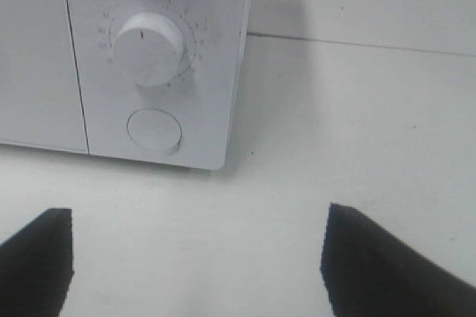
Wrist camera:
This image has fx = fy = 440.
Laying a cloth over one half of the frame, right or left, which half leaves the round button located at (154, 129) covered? left
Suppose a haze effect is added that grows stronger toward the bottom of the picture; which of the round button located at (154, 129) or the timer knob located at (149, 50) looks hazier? the round button
